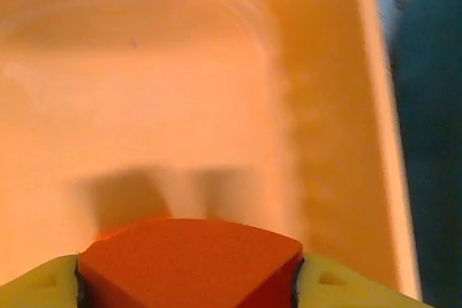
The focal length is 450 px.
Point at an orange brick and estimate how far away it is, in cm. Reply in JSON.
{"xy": [184, 285], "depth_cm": 7.4}
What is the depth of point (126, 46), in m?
0.19
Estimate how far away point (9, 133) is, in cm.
18.5
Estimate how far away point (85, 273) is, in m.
0.08
